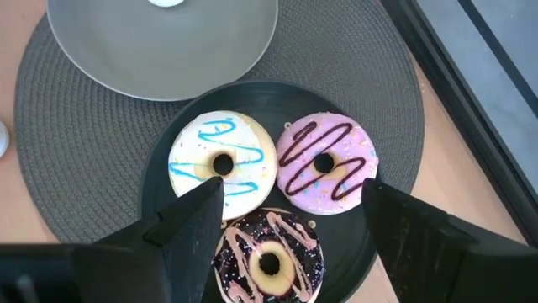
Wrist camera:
Dragging the mouse pointer from the white donut @ (223, 164) to the pink donut @ (326, 164) in this image, which way would it move, left or right?
Answer: right
If this photo were rotated 90 degrees clockwise, would the pink donut @ (326, 164) be below or above the white donut @ (223, 164)?
Answer: below
If the gripper ignored the item closer to the image's bottom edge, which of the pink donut @ (326, 164) or the chocolate donut @ (269, 257) would it pick?
Answer: the pink donut
